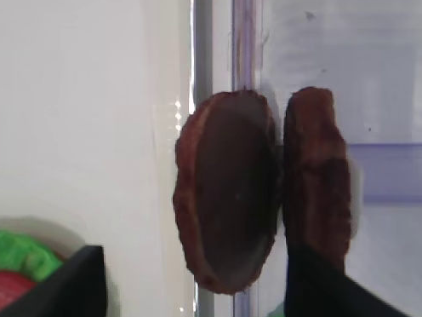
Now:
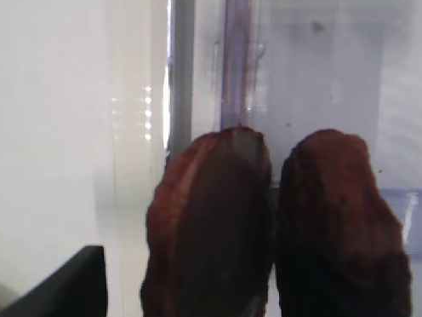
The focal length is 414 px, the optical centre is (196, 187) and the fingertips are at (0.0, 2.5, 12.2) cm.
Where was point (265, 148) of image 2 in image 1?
[268, 109]
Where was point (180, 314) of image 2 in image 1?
[200, 210]
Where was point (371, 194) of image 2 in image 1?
[326, 124]
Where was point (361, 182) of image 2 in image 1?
[320, 117]
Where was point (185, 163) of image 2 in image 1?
[202, 108]
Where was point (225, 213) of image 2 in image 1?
[233, 149]
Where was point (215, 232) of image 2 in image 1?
[225, 160]
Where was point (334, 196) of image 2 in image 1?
[300, 127]
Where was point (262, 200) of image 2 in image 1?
[267, 150]
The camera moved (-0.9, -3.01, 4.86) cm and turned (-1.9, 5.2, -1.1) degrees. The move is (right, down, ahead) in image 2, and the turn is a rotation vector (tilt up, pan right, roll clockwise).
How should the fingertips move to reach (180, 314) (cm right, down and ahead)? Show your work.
In image 1: (200, 210)
Lens distortion: small
Without the rotation = (200, 210) rotated by (1.9, -5.2, 1.1) degrees = (162, 196)
Parallax in y = 196 − 314 = -118 px
Pixels from centre = 196 − 187 = 9 px
Depth = (focal length × move down − pixels from centre × move ahead) ÷ parallax = (414 × (-3.01) − 9 × 4.86) ÷ (-118) = (-1246.14 − 43.74) ÷ (-118) = -1289.88 ÷ (-118) = 10.9 cm
Right of the camera = (x − centre x) × depth ÷ focal length = (180 − 196) × 10.9 ÷ 414 = -0.4 cm
Down from the camera = (y − centre y) × depth ÷ focal length = (314 − 187) × 10.9 ÷ 414 = 3.3 cm
Offset = (right, down, depth) − fingertips = (-0.4, 3.3, 10.9) − (0.0, 2.5, 12.2) = (-0.4, 0.8, -1.3) cm
If I closed now, would that point be between the fingertips? yes
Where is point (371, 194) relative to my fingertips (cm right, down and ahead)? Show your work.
In image 1: (326, 124)
Lens distortion: small
Without the rotation = (326, 124) rotated by (1.9, -5.2, 1.1) degrees = (288, 114)
Parallax in x = 288 − 371 = -83 px
Pixels from centre = 288 − 196 = 92 px
Depth = (focal length × move right − pixels from centre × move ahead) ÷ parallax = (414 × (-0.9) − 92 × 4.86) ÷ (-83) = (-372.6 − 447.12) ÷ (-83) = -819.72 ÷ (-83) = 9.9 cm
Right of the camera = (x − centre x) × depth ÷ focal length = (371 − 196) × 9.9 ÷ 414 = 4.2 cm
Down from the camera = (y − centre y) × depth ÷ focal length = (194 − 187) × 9.9 ÷ 414 = 0.2 cm
Offset = (right, down, depth) − fingertips = (4.2, 0.2, 9.9) − (0.0, 2.5, 12.2) = (4.2, -2.3, -2.3) cm
If I closed now, would that point be between the fingertips? no
